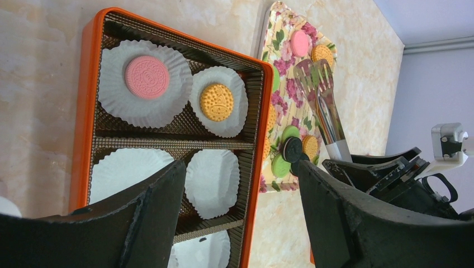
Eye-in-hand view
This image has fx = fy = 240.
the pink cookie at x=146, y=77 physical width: 44 millimetres
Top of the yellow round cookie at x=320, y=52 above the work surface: 23 millimetres
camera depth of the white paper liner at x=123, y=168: 248 millimetres
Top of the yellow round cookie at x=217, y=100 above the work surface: 18 millimetres
